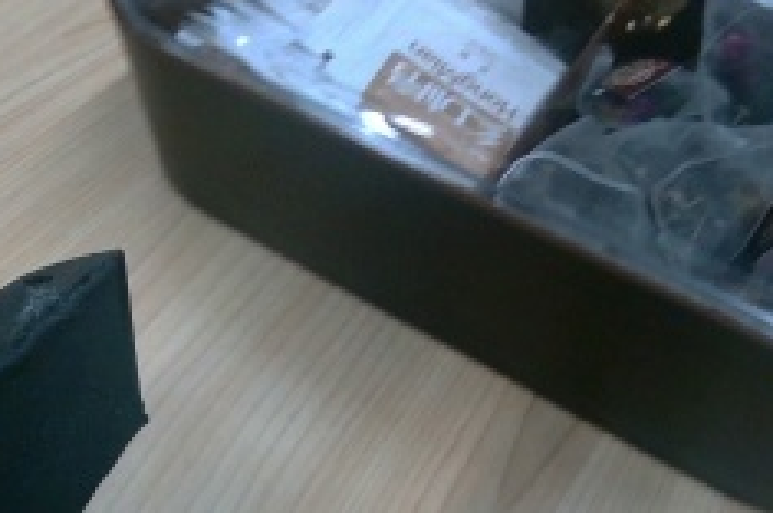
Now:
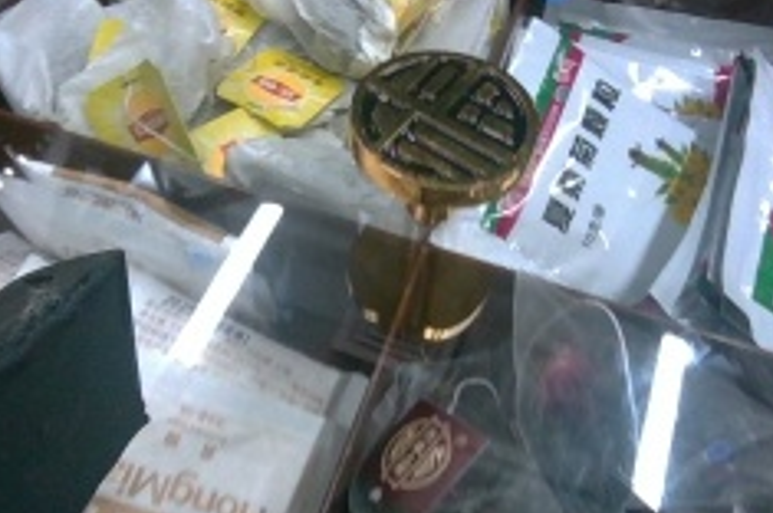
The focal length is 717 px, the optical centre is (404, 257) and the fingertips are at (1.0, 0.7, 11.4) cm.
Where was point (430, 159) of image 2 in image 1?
out of view
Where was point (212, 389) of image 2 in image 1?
[489, 39]
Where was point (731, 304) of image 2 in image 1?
out of view
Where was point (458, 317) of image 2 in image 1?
[663, 14]
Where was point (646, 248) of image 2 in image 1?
out of view
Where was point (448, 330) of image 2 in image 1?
[654, 24]
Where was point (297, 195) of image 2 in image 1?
out of view
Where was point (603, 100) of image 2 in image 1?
out of view
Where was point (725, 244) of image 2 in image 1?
out of view
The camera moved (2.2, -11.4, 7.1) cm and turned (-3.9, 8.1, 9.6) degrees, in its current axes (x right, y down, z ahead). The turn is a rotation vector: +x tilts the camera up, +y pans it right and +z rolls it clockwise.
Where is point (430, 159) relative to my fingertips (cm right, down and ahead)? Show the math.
In image 1: out of view, so can't triangulate
Estimated depth ~ 11.7 cm
Right of the camera = (x - centre x) * depth / focal length = (430 - 404) * 11.7 / 717 = 0.4 cm
Down from the camera = (y - centre y) * depth / focal length = (159 - 257) * 11.7 / 717 = -1.6 cm
From the fingertips = (right, down, depth) - fingertips = (0.4, -1.6, 11.7) - (1.0, 0.7, 11.4) = (-0.6, -2.3, 0.3) cm
Would the fingertips close on that exact spot? no
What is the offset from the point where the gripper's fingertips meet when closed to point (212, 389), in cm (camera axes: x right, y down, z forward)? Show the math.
In image 1: (489, 39)
Lens distortion: small
Corrected for the turn = (489, 39) rotated by (3.9, -8.1, -9.6) degrees = (346, -18)
Disparity in y = -18 - 389 = -407 px
Pixels from centre = -18 - 257 = -275 px
Depth = (focal length * move down - pixels from centre * move ahead) / disparity = (717 * (-11.4) - (-275) * 7.1) / (-407) = (-8173.8 - (-1952.5)) / (-407) = -6221.3 / (-407) = 15.3 cm
Right of the camera = (x - centre x) * depth / focal length = (212 - 404) * 15.3 / 717 = -4.1 cm
Down from the camera = (y - centre y) * depth / focal length = (389 - 257) * 15.3 / 717 = 2.8 cm
From the fingertips = (right, down, depth) - fingertips = (-4.1, 2.8, 15.3) - (1.0, 0.7, 11.4) = (-5.1, 2.1, 3.9) cm
Would the fingertips close on that exact spot? no
